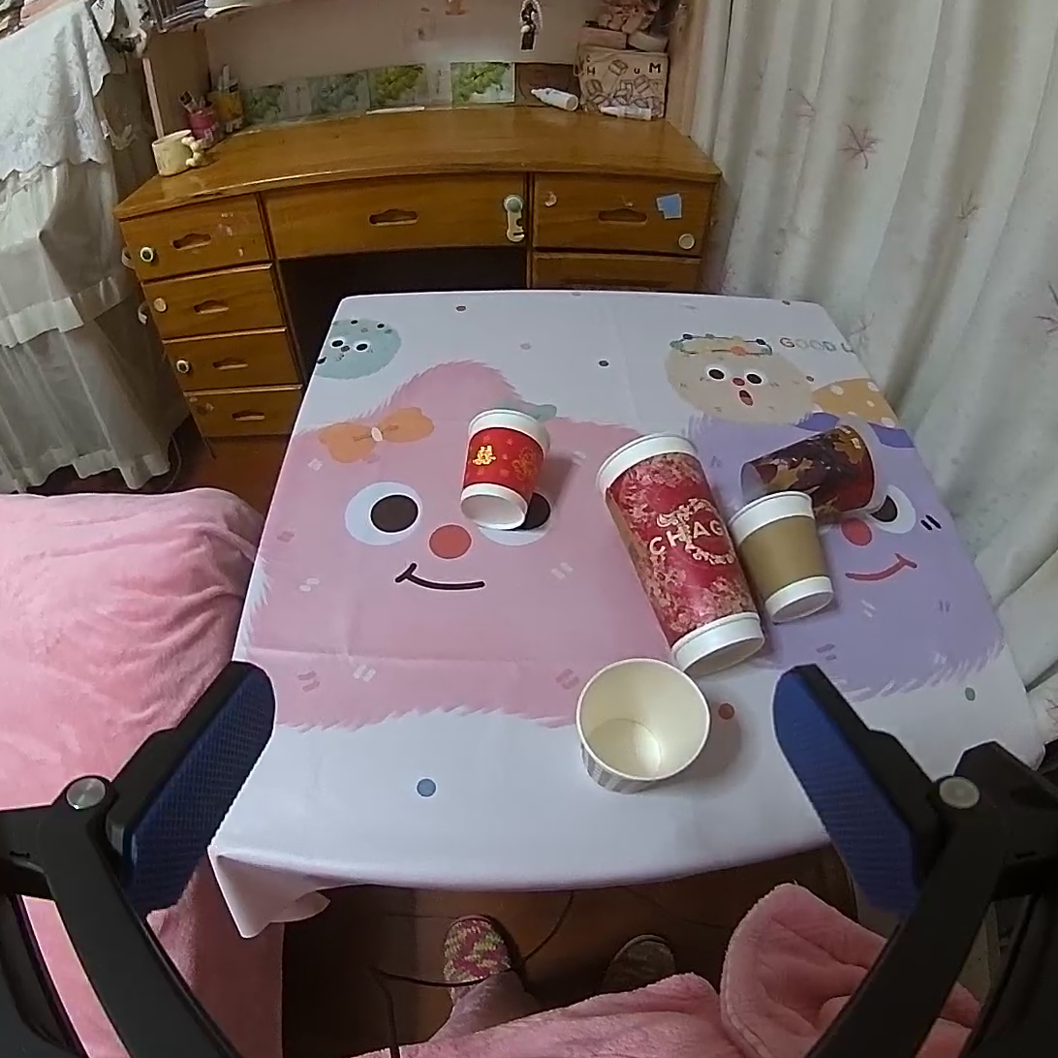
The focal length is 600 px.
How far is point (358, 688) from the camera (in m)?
0.47
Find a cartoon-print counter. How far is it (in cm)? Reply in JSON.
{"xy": [446, 647], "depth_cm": 50.1}
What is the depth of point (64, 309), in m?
1.08
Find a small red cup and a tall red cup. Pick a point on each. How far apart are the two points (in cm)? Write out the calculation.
Small red cup: at (503, 469), depth ≈ 54.9 cm
Tall red cup: at (684, 542), depth ≈ 47.8 cm
Gap across the image ≈ 16.4 cm
Depth gap = 54.9 - 47.8 = 7.1 cm
Distance = √(gap across the image² + depth gap²) = √(16.4² + 7.1²) = 17.9 cm
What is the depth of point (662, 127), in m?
1.37
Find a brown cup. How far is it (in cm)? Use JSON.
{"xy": [779, 555], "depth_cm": 49.8}
